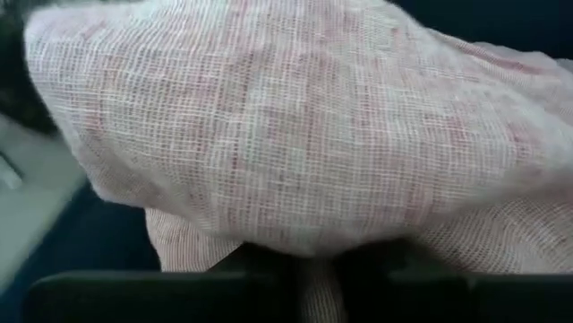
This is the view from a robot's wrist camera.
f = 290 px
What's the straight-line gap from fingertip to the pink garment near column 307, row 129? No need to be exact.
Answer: About 2 in.
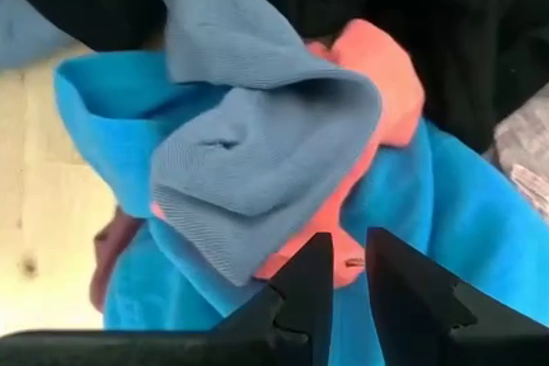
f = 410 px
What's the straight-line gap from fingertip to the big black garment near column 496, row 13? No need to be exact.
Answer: About 5 in.
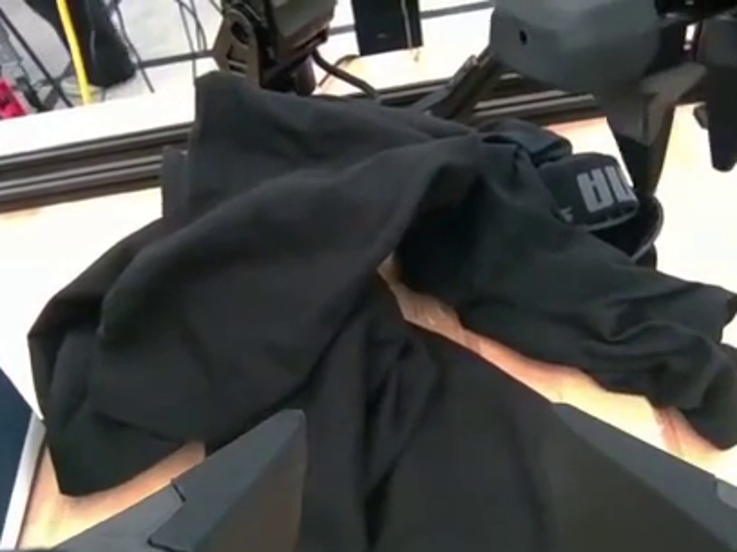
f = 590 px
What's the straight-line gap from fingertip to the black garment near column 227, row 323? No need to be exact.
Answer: About 9 in.
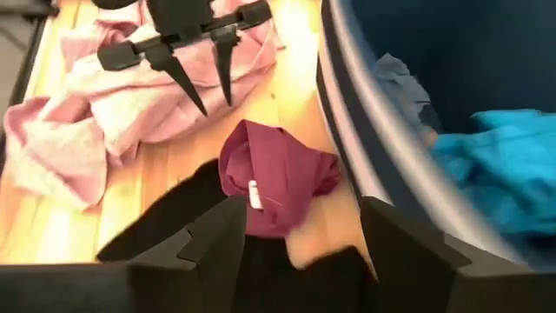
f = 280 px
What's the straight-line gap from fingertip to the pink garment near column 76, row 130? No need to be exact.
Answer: About 15 in.
